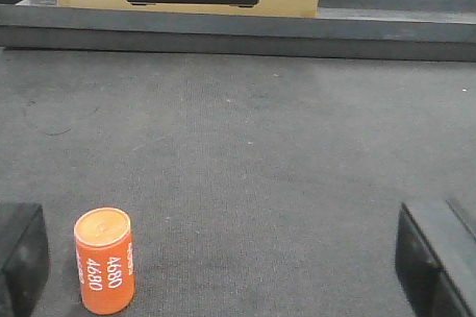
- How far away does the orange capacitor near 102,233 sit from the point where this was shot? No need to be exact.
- The depth is 0.42 metres.
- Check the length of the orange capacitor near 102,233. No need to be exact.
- My estimate is 0.09 metres.
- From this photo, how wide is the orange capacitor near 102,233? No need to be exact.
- Maybe 0.04 metres.
